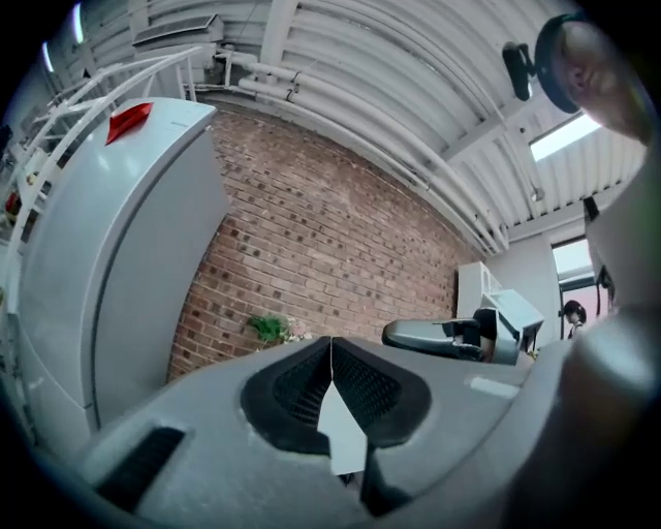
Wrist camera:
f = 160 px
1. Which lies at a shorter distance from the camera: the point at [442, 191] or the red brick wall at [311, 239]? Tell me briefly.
I'd say the red brick wall at [311, 239].
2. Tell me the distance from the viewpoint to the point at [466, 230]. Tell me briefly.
Depth: 1.73 m.
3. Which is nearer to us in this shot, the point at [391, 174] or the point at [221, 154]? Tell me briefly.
The point at [221, 154], it seems.
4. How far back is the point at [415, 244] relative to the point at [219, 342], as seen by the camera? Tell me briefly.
by 0.68 m
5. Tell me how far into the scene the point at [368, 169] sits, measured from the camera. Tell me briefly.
Depth: 1.29 m.
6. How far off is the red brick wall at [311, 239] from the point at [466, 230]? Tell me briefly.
The distance is about 2.14 m.
